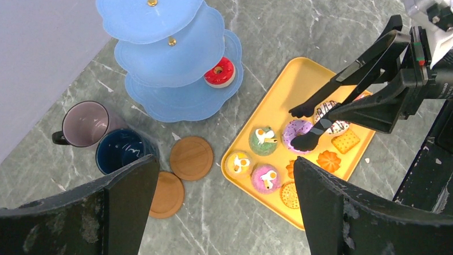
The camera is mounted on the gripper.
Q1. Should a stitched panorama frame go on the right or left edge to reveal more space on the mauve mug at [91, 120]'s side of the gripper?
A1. Left.

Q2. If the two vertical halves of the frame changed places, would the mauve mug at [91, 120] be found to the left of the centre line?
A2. No.

